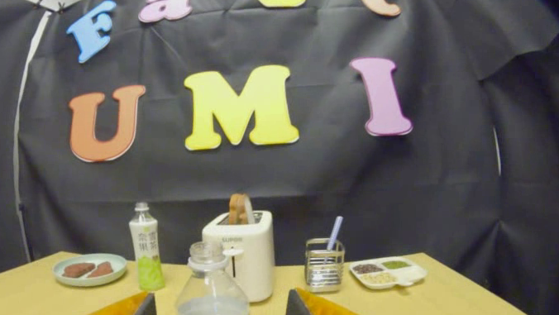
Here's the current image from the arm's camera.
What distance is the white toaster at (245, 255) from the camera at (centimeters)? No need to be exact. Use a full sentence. Relative to the camera, the white toaster at (245, 255) sits at a depth of 42 centimeters.
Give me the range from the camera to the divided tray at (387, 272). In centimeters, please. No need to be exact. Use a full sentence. From the viewpoint of this photo, the divided tray at (387, 272) is 49 centimeters away.
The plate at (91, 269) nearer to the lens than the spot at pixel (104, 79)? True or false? true
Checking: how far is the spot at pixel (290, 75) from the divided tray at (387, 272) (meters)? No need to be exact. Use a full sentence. The 3D distance between the spot at pixel (290, 75) and the divided tray at (387, 272) comes to 0.63 meters.
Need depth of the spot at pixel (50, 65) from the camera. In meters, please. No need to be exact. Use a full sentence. From where the picture was taken, the spot at pixel (50, 65) is about 0.76 meters away.
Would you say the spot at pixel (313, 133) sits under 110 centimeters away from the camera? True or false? true
